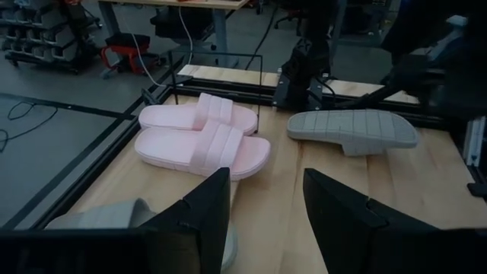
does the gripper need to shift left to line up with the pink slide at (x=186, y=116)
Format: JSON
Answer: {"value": true}
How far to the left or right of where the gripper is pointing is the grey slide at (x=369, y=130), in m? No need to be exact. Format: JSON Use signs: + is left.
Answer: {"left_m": -0.24}
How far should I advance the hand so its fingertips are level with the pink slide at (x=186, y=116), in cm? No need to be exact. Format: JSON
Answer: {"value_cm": 40}
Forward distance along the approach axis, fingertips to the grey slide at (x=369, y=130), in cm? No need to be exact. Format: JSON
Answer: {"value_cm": 37}
